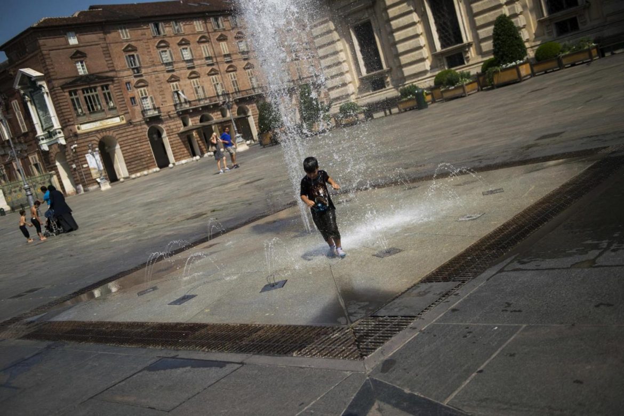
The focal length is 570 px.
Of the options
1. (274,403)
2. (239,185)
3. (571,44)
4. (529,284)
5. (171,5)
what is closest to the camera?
(274,403)

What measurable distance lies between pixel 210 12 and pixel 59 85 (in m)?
20.8

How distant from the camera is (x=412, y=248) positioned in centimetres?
620

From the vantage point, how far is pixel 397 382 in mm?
3430

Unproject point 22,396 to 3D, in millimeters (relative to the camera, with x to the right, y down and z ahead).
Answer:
(-2524, 1644, 4934)

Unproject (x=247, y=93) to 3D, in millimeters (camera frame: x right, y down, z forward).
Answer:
(-7364, -13170, 64812)

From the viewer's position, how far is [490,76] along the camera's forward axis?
2419 cm

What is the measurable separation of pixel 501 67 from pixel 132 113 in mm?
39214

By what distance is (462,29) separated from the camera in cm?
2631

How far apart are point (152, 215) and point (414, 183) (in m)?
9.57

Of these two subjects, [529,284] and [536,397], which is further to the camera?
[529,284]

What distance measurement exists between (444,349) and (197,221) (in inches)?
396

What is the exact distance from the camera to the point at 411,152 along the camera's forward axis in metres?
13.5

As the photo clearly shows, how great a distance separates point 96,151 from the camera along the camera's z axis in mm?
47750

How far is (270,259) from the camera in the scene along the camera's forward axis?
24.6ft

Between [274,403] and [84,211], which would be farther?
[84,211]

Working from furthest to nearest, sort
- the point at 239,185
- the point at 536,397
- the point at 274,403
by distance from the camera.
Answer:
the point at 239,185 → the point at 274,403 → the point at 536,397

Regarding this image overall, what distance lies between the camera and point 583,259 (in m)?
4.39

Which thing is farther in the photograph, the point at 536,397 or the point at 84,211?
the point at 84,211

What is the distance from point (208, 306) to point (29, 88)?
166 ft

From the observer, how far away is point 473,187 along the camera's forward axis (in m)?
8.15

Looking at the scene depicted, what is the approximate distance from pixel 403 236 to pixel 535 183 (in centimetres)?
199

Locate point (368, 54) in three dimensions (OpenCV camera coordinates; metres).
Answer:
(3.02, -8.23, 30.34)
